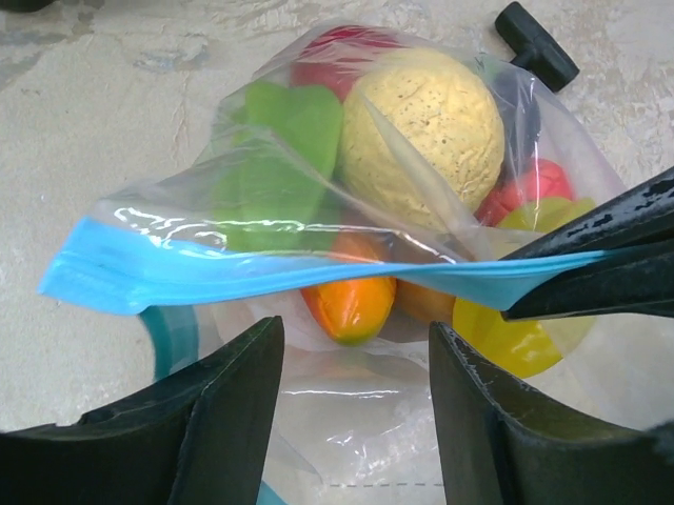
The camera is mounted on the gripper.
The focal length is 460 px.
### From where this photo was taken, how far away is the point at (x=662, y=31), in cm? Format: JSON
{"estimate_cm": 37.7}

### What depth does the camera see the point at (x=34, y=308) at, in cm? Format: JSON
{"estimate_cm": 24.4}

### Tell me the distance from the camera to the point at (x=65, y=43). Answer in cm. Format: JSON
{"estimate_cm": 27.7}

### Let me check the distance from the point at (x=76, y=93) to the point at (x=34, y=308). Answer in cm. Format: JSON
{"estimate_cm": 12.3}

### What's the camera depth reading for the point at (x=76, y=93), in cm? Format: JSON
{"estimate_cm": 27.2}

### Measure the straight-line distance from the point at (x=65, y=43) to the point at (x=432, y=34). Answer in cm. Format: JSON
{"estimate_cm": 23.6}

